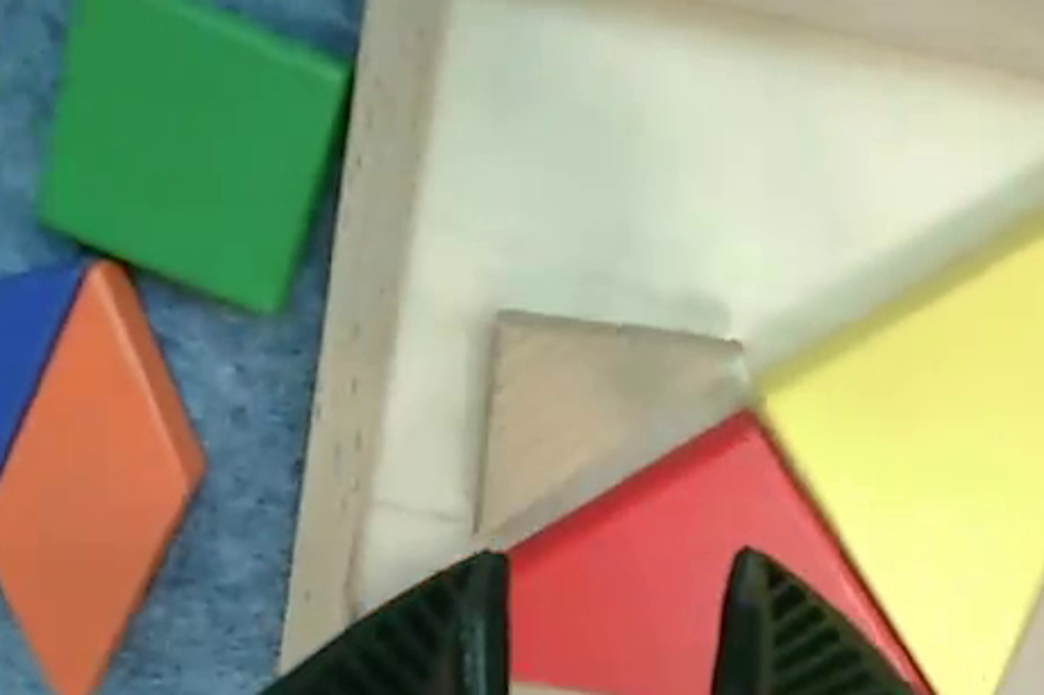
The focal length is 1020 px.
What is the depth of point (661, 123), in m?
0.14
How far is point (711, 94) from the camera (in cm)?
13.7
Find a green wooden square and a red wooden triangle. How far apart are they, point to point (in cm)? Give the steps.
Green wooden square: pixel (191, 132), depth ~ 13.3 cm
Red wooden triangle: pixel (652, 573), depth ~ 15.2 cm
Offset across the image ~ 8.6 cm
Depth offset = 15.2 - 13.3 = 1.9 cm
Straight-line distance = sqrt(offset across the image**2 + depth offset**2) = sqrt(8.6**2 + 1.9**2) = 8.8 cm
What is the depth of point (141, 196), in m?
0.14
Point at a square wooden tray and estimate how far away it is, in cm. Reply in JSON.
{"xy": [371, 300], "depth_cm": 14.1}
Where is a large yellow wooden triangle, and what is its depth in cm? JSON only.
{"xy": [981, 437], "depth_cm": 14.4}
